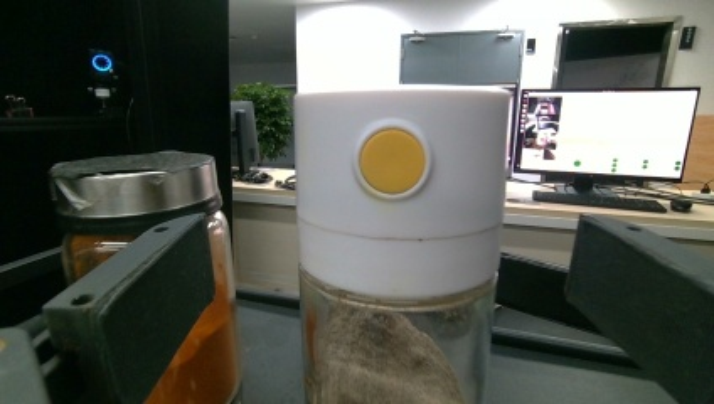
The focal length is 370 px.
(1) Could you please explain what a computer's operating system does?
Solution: An operating system manages a computer's hardware and lets other programs run on it.
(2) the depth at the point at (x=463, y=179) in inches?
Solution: Roughly 3.6 inches.
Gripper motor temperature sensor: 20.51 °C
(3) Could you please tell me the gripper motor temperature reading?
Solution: 20.51 °C
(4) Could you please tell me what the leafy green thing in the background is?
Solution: It is a plant.
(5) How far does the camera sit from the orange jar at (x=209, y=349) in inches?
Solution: Roughly 6.1 inches.
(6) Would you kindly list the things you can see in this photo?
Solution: I can see two glass jars, dark gripper fingers, a computer monitor, a keyboard, a mouse, a desk and a green plant.
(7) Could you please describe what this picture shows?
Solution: A gripper's dark fingers are open around a glass container with a white top, with another jar holding orange contents to the left and an office desk with a lit monitor behind.
